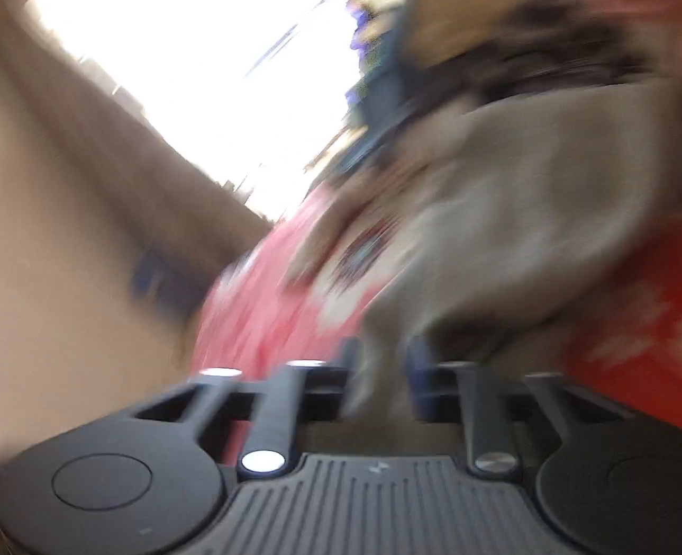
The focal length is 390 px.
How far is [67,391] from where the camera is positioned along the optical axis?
133.6 cm

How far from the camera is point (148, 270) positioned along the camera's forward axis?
6.238ft

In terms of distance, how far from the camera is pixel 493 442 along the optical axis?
2.34 inches

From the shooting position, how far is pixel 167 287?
76.54 inches

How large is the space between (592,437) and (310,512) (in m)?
0.046

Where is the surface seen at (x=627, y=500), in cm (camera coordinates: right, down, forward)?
(4.1, 3.3, 3.9)

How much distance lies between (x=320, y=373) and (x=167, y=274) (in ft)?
6.808

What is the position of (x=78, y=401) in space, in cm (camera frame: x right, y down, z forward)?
(-113.0, 51.3, 134.8)

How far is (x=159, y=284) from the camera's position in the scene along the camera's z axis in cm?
192.4

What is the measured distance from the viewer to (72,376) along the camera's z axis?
1.406 m

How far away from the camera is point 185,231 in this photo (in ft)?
6.166

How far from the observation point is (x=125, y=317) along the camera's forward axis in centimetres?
186.0

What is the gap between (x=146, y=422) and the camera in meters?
0.062

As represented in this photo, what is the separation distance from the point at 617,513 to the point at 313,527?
0.043 meters

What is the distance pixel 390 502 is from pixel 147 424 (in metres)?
0.044

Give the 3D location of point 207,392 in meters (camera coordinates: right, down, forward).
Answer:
(-0.029, 0.024, 0.078)
